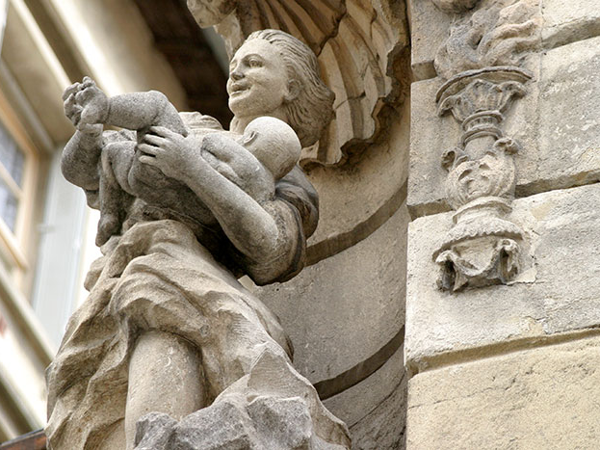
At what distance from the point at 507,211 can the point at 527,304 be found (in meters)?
0.37

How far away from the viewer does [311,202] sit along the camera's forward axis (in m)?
8.83

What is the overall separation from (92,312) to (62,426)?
279 millimetres

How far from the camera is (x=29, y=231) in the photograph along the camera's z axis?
21034 millimetres

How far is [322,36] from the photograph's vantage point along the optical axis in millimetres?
10101

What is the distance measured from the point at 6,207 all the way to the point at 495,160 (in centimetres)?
1320

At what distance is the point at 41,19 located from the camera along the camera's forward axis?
20206 mm

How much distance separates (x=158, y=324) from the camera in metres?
7.80

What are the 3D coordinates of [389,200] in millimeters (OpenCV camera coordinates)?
(253, -68, 9769)

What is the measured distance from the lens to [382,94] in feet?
31.8

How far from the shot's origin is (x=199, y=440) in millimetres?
6999

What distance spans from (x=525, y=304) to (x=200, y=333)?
75 cm

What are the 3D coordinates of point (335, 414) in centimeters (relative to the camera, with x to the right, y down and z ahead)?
(9, 50, 914)

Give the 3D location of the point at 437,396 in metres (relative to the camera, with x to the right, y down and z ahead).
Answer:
(0.30, 0.37, 7.45)

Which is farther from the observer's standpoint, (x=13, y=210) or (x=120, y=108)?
(x=13, y=210)

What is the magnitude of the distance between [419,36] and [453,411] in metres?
1.71

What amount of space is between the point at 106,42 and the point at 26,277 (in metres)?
1.64

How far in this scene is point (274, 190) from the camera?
8.57 meters

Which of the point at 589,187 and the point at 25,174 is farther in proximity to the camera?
the point at 25,174

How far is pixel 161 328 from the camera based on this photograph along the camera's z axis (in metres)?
7.80
